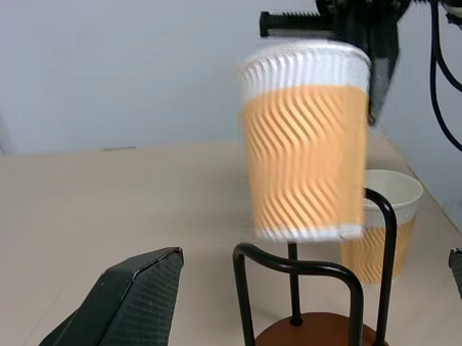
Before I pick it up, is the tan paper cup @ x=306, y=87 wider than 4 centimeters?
yes
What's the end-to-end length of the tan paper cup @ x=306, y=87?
8.9 centimeters
